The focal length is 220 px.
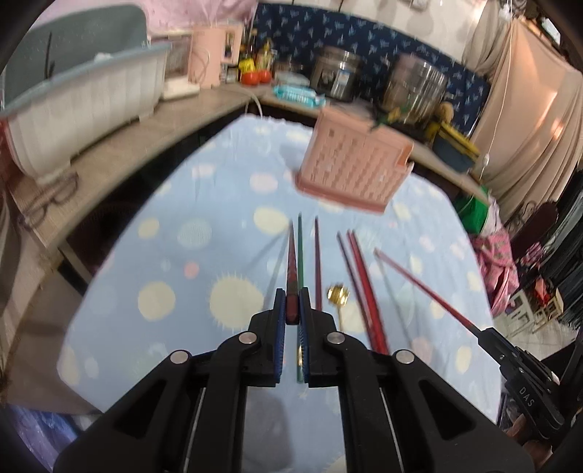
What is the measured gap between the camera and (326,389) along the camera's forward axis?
0.19 metres

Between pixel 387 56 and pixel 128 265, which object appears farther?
pixel 387 56

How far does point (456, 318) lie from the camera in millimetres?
287

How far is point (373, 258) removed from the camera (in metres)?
0.33

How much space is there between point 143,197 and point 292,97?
654 millimetres

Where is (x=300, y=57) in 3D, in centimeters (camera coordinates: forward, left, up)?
(101.2, -4.8, 105.3)

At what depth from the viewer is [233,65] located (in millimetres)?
755

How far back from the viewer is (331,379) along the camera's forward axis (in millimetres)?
63

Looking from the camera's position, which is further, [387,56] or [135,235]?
[387,56]

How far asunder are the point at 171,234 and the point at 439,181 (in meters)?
1.02

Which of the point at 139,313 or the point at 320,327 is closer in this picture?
the point at 320,327

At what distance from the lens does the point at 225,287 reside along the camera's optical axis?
0.24m

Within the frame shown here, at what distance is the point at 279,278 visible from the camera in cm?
26.9

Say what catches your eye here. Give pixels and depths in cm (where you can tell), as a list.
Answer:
- dark red chopstick (292, 269)
- pink utensil basket (352, 164): 33.8 cm
- gold spoon (338, 295): 26.3 cm
- green chopstick (300, 247): 30.8 cm
- spotted blue tablecloth (175, 255): 25.0 cm

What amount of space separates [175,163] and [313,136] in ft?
0.92

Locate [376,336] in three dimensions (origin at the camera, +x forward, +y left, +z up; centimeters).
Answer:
(24.4, -10.6, -12.5)

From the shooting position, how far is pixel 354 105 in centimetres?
96.3

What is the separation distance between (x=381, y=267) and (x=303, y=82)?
86.9 cm
